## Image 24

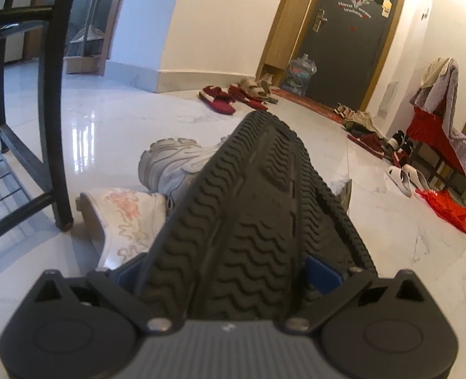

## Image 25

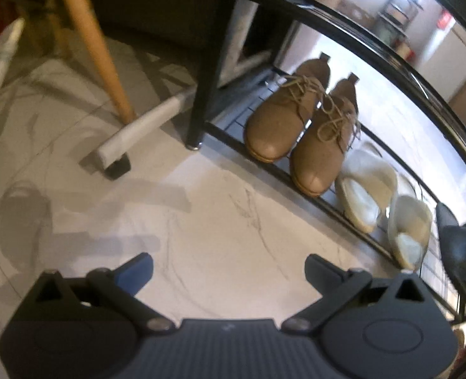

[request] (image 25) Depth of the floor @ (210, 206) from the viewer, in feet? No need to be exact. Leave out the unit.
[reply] 1
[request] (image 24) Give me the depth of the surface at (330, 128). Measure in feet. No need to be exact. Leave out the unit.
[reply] 4
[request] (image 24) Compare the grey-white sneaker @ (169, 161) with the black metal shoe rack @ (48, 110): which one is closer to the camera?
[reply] black metal shoe rack
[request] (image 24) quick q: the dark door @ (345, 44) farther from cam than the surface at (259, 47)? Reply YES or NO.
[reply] YES
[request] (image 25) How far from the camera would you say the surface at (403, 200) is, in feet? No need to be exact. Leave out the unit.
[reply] 1
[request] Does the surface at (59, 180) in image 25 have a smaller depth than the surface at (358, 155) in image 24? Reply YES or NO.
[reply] YES
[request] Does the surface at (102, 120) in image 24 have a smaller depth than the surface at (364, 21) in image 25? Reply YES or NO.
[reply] YES
